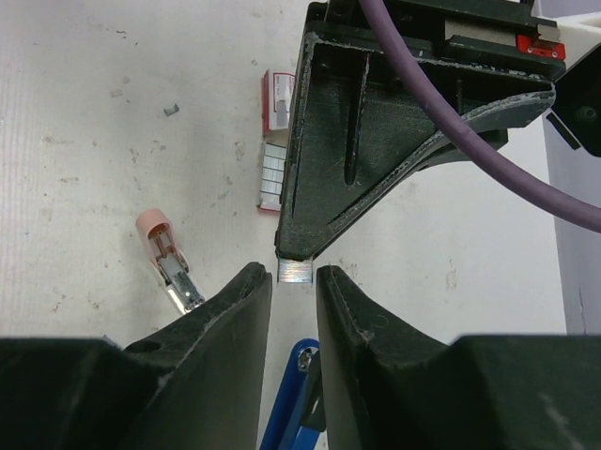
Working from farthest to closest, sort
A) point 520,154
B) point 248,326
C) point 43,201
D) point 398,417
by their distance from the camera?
point 520,154, point 43,201, point 248,326, point 398,417

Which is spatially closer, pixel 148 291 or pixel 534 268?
pixel 148 291

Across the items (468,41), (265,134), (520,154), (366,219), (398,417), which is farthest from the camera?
(520,154)

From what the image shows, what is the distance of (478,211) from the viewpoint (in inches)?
21.03

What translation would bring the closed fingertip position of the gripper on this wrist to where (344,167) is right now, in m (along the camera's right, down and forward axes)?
(0.019, -0.039, 0.002)

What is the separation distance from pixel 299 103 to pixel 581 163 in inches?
24.80

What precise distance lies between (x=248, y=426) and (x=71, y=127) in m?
0.338

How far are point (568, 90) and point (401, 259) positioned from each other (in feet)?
0.989

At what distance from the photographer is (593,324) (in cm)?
58.0

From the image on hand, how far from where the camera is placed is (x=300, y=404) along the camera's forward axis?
1.131ft

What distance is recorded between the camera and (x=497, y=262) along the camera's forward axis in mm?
533

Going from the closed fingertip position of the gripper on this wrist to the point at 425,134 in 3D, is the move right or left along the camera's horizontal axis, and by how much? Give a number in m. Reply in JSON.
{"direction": "right", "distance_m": 0.051}

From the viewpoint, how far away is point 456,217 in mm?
517

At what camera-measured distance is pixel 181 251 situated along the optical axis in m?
0.371

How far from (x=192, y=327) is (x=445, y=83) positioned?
0.133 m

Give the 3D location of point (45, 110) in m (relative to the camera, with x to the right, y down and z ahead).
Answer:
(-0.217, -0.098, 0.343)

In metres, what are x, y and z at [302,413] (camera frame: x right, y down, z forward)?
(0.002, 0.157, 0.338)

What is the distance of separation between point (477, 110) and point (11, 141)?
0.350 m

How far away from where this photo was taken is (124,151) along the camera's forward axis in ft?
1.194

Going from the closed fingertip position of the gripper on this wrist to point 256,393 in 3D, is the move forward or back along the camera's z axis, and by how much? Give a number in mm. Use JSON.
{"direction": "back", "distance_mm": 34}

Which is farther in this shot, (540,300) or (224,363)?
(540,300)

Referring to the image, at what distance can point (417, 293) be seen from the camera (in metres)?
0.471

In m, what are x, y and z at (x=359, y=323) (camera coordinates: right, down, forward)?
(0.013, 0.021, 0.088)

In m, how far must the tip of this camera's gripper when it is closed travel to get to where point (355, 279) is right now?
0.300

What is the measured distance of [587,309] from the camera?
58.9 cm

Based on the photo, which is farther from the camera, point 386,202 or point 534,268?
point 534,268
